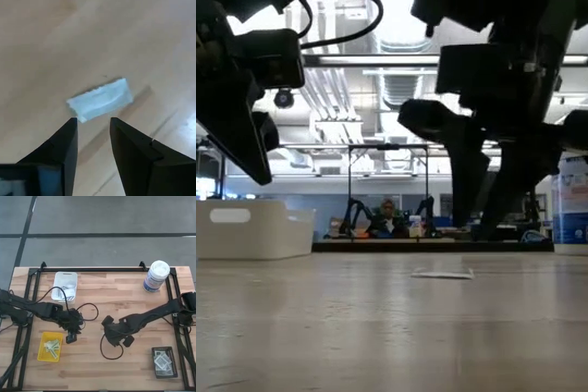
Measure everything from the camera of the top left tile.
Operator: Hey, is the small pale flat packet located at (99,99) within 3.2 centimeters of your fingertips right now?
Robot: No
